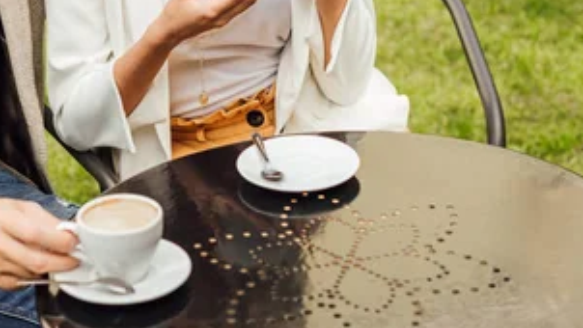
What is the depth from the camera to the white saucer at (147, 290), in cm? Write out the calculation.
Edge pixels: (76, 299), (186, 251)
True span parallel to the image plane ≈ 18.7 cm
Span in the image = √((186 - 76)² + (299 - 251)²) = 120 px
Focal length ≈ 1440 px
Depth = focal length × true span / span in the image = 1440 × 18.7 / 120 = 224.4 cm
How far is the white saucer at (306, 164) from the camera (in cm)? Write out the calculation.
Edge pixels: (235, 164), (361, 164)
True span parallel to the image plane ≈ 23.1 cm
Span in the image = 361 - 235 = 126 px
Depth = focal length × true span / span in the image = 1440 × 23.1 / 126 = 264.0 cm
